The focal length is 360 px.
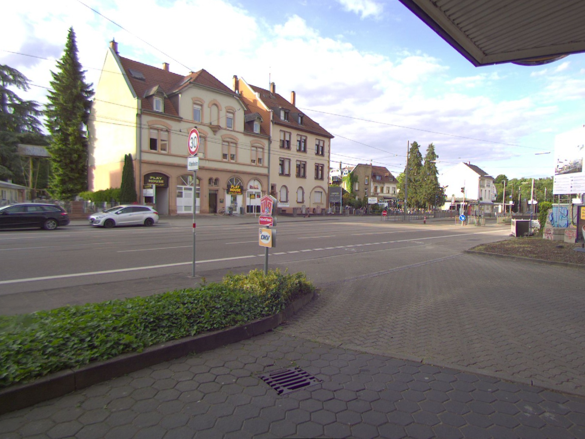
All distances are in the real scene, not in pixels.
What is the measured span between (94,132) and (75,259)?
112 ft

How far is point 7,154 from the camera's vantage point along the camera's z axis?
62383mm

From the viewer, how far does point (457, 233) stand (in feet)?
76.0

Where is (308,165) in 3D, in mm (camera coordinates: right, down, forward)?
(2353, -7265, 50526)

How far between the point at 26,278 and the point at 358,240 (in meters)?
12.8

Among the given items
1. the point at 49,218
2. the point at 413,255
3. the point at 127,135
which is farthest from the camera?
the point at 127,135

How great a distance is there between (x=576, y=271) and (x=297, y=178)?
41511 mm

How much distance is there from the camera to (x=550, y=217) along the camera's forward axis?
806 inches

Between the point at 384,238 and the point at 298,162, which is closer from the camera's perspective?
the point at 384,238

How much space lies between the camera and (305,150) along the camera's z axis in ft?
163

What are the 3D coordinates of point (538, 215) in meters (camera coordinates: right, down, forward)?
(15.42, -0.23, 21.71)

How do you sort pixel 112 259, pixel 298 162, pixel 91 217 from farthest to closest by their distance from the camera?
1. pixel 298 162
2. pixel 91 217
3. pixel 112 259

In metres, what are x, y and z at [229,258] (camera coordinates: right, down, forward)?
(-1.99, 1.18, 11.54)

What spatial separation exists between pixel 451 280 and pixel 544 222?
17.8 metres

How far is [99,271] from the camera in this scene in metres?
9.14

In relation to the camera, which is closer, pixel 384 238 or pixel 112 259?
pixel 112 259

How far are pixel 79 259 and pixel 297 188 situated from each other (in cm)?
3953

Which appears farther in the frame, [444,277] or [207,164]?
[207,164]

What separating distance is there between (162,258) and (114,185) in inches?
1078

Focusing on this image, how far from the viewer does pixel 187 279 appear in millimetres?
8091

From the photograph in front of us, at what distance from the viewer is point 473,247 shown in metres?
13.5

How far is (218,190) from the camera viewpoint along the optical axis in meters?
40.0

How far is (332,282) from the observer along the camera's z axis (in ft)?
26.9
